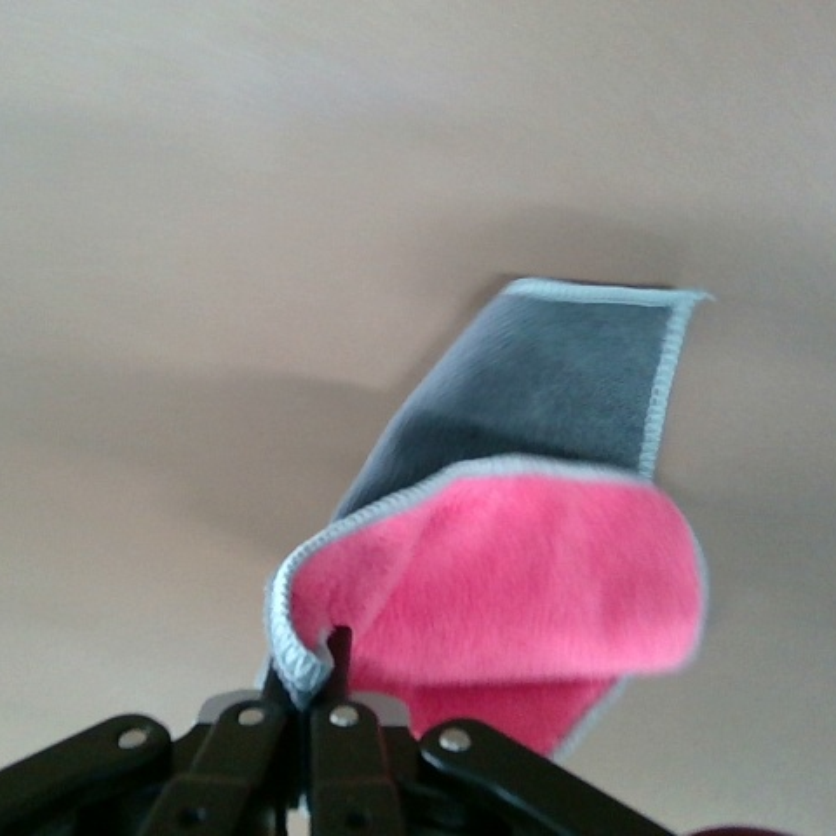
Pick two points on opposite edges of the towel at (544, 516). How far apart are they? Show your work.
Real size ≈ 13.6 cm
Opposite edges: (342, 500), (689, 528)
Size in pixels = √((689 − 342)² + (528 − 500)²) = 348 px
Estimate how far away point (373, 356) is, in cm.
25.6
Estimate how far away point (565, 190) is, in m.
0.221
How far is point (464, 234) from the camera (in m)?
0.232
